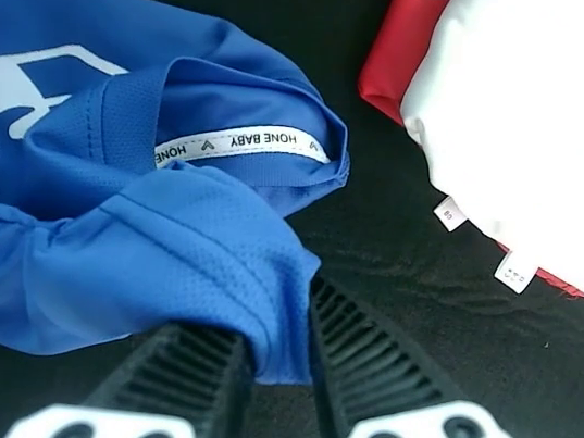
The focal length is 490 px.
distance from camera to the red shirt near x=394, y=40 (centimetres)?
Roughly 23 cm.

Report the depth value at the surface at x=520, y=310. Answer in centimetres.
25 cm from the camera.

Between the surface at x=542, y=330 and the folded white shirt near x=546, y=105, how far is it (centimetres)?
Looks like 12 cm.

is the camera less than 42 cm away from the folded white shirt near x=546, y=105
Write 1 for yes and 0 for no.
1

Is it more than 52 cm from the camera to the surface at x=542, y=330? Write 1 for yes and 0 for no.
0

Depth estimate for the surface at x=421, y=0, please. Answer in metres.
0.23 m.

